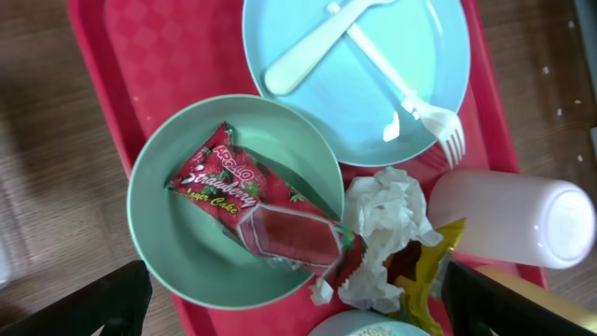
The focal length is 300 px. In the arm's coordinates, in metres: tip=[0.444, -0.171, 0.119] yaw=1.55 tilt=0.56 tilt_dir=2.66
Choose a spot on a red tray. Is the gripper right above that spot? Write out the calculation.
Red tray: at (160, 45)
Going straight down, the gripper lands at: (261, 236)
Offset right in the picture ≈ -0.061 m
Offset up in the picture ≈ 0.119 m
Picture right, in the arm's axes = (cos(yaw), sin(yaw)) = (cos(1.55), sin(1.55)) = (0.021, 1.000)
Picture up, in the arm's axes = (-sin(yaw), cos(yaw)) = (-1.000, 0.021)
Move = offset right · picture right + offset up · picture up = -0.061 · (0.021, 1.000) + 0.119 · (-1.000, 0.021) = (-0.120, -0.059) m
Goal = tip + move = (0.444, -0.171) + (-0.120, -0.059) = (0.324, -0.230) m
Length of the move = √((-0.120)² + (-0.059)²) = 0.134 m
Lined up (within 0.02 m)? 0.134 ≥ 0.02, so no
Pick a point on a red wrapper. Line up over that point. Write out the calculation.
Red wrapper: at (283, 228)
Going straight down, the gripper lands at: (261, 236)
Offset right in the picture ≈ 0.011 m
Offset up in the picture ≈ 0.004 m
Picture right, in the arm's axes = (cos(yaw), sin(yaw)) = (cos(1.55), sin(1.55)) = (0.021, 1.000)
Picture up, in the arm's axes = (-sin(yaw), cos(yaw)) = (-1.000, 0.021)
Move = offset right · picture right + offset up · picture up = 0.011 · (0.021, 1.000) + 0.004 · (-1.000, 0.021) = (-0.004, 0.011) m
Goal = tip + move = (0.444, -0.171) + (-0.004, 0.011) = (0.440, -0.160) m
Length of the move = √((-0.004)² + 0.011²) = 0.012 m
Already lined up (within 0.02 m)? 0.012 < 0.02, so yes
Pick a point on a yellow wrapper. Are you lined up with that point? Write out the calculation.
Yellow wrapper: at (413, 299)
Going straight down, the gripper lands at: (261, 236)
Offset right in the picture ≈ 0.110 m
Offset up in the picture ≈ -0.053 m
Picture right, in the arm's axes = (cos(yaw), sin(yaw)) = (cos(1.55), sin(1.55)) = (0.021, 1.000)
Picture up, in the arm's axes = (-sin(yaw), cos(yaw)) = (-1.000, 0.021)
Move = offset right · picture right + offset up · picture up = 0.110 · (0.021, 1.000) + (-0.053) · (-1.000, 0.021) = (0.055, 0.109) m
Goal = tip + move = (0.444, -0.171) + (0.055, 0.109) = (0.499, -0.062) m
Length of the move = √(0.055² + 0.109²) = 0.122 m
Lined up (within 0.02 m)? 0.122 ≥ 0.02, so no
